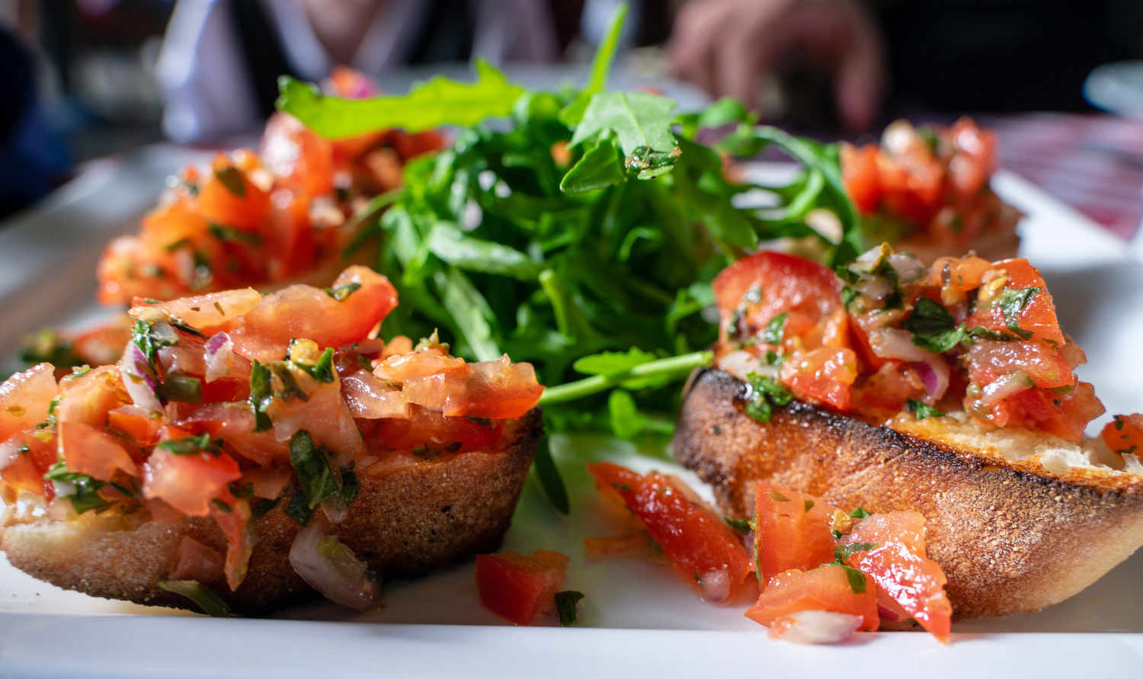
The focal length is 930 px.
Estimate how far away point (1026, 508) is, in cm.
13.8
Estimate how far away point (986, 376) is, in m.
0.143
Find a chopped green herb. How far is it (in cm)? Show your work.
Location: (198, 596)
Endpoints: (160, 580), (230, 613)
Size in the image = √((230 - 160)² + (613 - 580)²) = 77 px
Physical size ≈ 1.1 cm
Distance from the camera = focal length × physical size / size in the image = 930 × 1.1 / 77 = 13.3 cm
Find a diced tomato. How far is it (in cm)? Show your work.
Location: (315, 315)
Endpoints: (233, 340), (395, 290)
Size in the image = √((395 - 233)² + (340 - 290)²) = 170 px
Physical size ≈ 2.6 cm
Distance from the camera = focal length × physical size / size in the image = 930 × 2.6 / 170 = 14.2 cm
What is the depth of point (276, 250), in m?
0.223
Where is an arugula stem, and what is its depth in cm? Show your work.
Location: (617, 379)
Endpoints: (539, 398), (713, 354)
Size in the image = √((713 - 539)² + (398 - 354)²) = 179 px
Physical size ≈ 3.5 cm
Distance from the camera = focal length × physical size / size in the image = 930 × 3.5 / 179 = 18.2 cm
